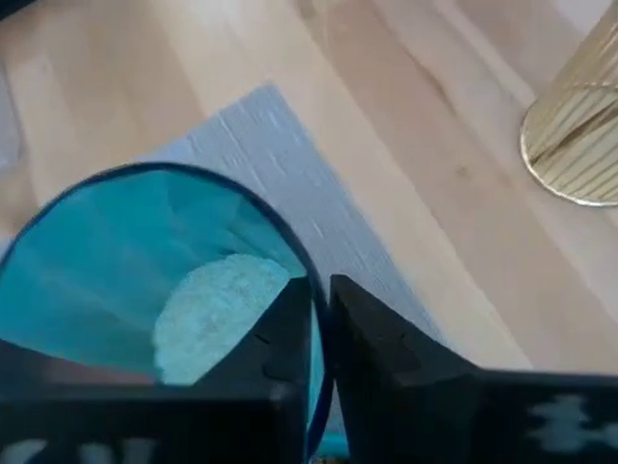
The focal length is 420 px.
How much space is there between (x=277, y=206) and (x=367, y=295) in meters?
0.19

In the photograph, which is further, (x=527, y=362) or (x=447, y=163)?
(x=447, y=163)

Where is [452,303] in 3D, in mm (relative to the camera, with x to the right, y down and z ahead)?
(81, 41, 248)

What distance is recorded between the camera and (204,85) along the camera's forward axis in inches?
12.27

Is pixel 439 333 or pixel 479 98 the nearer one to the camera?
pixel 439 333

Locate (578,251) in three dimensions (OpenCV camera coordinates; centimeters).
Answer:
(15.1, 1.1, 25.0)

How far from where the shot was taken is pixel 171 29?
33.3cm

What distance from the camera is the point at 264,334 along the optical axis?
7.2cm

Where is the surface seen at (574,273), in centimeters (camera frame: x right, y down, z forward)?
(14.7, 2.3, 24.7)

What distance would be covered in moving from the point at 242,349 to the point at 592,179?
0.874ft

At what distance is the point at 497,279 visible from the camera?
0.820 ft

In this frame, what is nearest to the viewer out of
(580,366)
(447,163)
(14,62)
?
(580,366)

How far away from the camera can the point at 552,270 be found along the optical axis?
0.25 metres

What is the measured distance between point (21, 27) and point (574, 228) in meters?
0.47

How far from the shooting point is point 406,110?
28.7 cm

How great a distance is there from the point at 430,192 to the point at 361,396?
211 millimetres

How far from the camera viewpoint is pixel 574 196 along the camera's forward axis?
0.26 meters

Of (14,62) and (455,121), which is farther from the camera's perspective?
(14,62)

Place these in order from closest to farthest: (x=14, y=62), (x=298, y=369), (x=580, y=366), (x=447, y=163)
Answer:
1. (x=298, y=369)
2. (x=580, y=366)
3. (x=447, y=163)
4. (x=14, y=62)

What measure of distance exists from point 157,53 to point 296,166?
0.518ft

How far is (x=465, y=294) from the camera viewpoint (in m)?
0.25

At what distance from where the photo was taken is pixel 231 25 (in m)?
0.33

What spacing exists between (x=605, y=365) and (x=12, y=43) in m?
0.50
